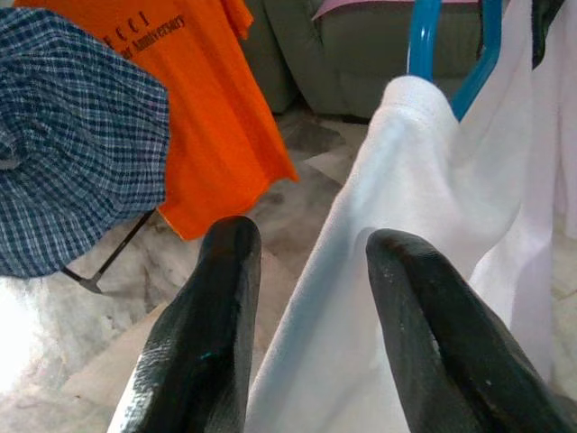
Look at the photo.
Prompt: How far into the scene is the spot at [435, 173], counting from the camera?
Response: Around 11.6 cm.

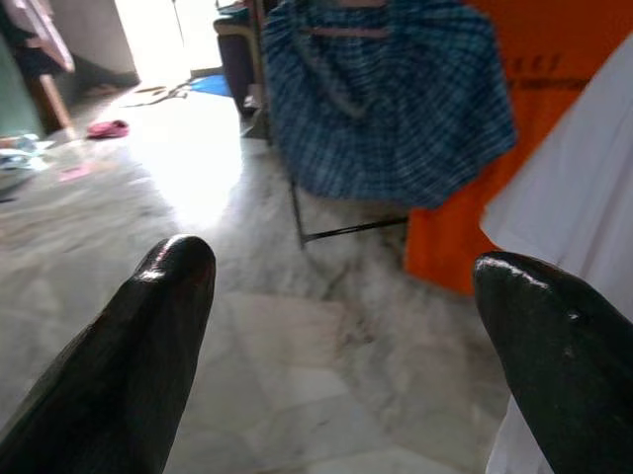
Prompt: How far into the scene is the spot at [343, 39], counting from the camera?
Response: Around 64.3 cm.

